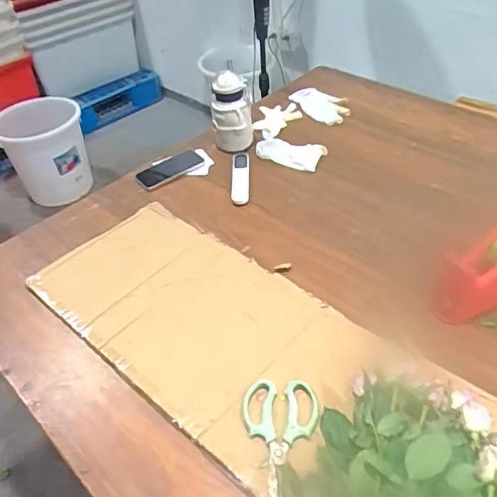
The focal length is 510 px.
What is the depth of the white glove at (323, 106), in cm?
159.9
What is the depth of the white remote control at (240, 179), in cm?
119.4
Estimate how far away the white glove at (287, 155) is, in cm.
130.6
